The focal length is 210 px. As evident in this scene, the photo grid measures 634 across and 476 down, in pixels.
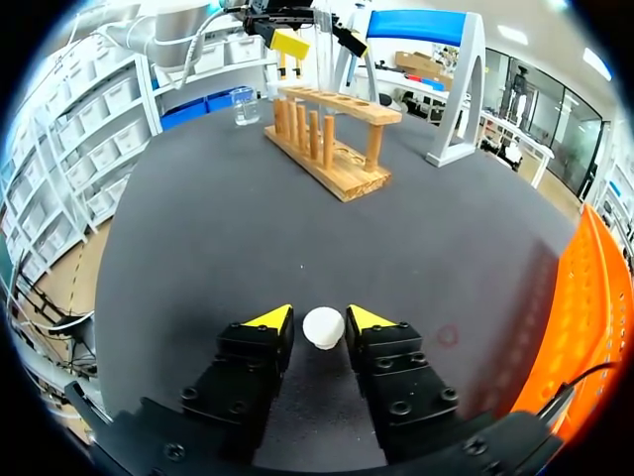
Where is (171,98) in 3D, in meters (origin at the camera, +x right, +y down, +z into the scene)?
(-1.550, -1.376, 1.413)

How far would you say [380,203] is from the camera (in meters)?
0.204

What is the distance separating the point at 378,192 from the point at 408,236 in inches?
2.56

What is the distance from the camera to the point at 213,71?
44.71 inches

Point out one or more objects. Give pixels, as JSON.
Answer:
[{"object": "stopper", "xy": [323, 327]}]

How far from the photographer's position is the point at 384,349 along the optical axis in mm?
76

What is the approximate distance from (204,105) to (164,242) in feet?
5.553

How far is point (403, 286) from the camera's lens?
0.460ft

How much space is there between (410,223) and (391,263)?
0.052 meters

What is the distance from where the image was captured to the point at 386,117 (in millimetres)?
161

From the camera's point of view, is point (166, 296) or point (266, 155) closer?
point (166, 296)

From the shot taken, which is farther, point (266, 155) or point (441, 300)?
point (266, 155)

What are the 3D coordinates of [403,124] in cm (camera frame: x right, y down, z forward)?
(18.3, -23.8, 39.6)

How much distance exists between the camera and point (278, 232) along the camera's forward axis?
179 mm

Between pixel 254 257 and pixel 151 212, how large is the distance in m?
0.184

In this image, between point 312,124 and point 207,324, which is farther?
point 312,124

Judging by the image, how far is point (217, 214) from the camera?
0.198 meters

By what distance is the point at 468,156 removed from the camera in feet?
0.989
